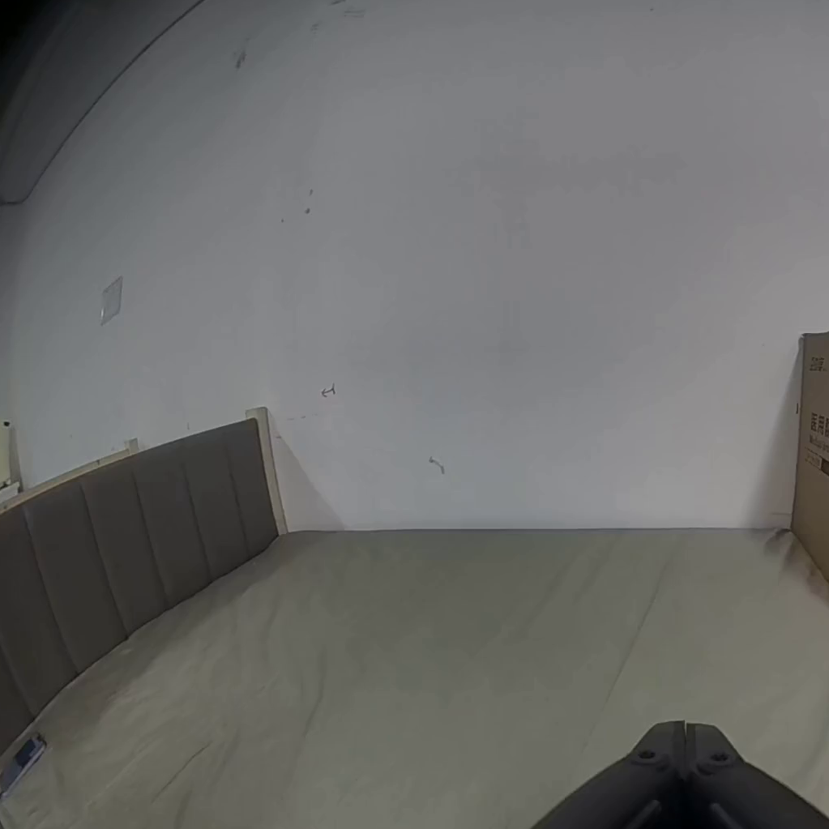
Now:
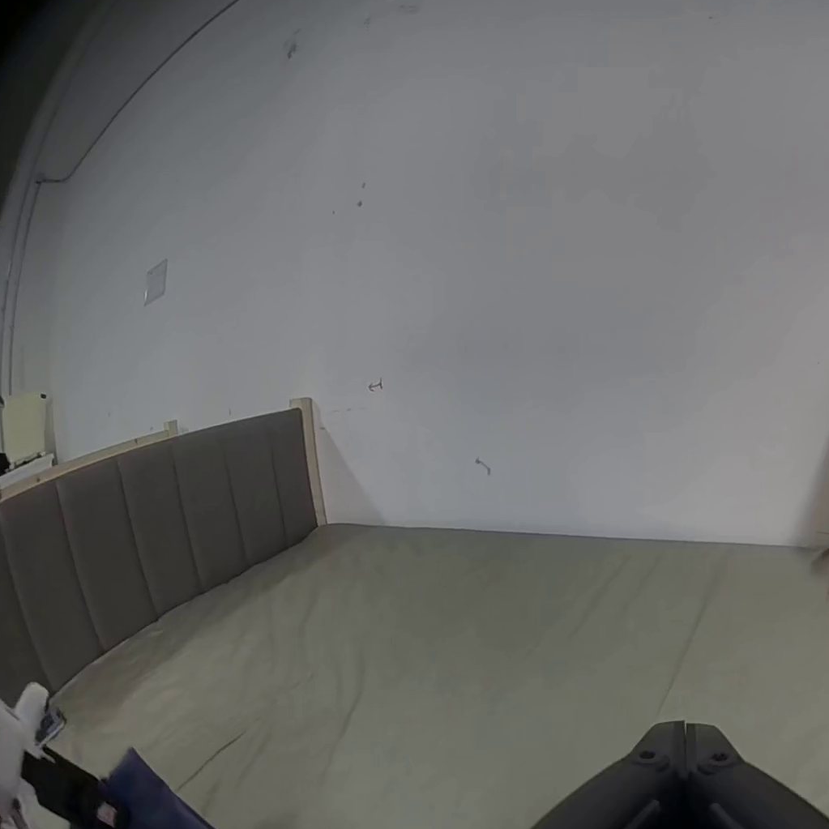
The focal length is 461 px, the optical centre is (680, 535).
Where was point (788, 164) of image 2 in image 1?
[729, 150]
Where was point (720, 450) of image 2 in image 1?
[669, 436]
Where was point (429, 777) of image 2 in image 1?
[389, 769]
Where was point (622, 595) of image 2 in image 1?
[576, 583]
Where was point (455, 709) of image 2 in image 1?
[412, 703]
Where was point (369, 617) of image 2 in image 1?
[330, 619]
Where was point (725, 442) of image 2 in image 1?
[674, 427]
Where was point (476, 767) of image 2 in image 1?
[433, 756]
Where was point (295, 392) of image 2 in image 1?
[250, 403]
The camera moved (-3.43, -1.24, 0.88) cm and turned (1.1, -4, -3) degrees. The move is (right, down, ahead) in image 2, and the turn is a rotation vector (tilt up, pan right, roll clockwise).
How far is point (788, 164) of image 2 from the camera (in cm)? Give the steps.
Match in image 1: (729, 150)
Lens distortion: too large to triangulate
Estimated depth ≈ 85.0 cm
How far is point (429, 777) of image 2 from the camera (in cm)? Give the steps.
Match in image 1: (389, 769)
Lens distortion: too large to triangulate
Estimated depth ≈ 40.2 cm
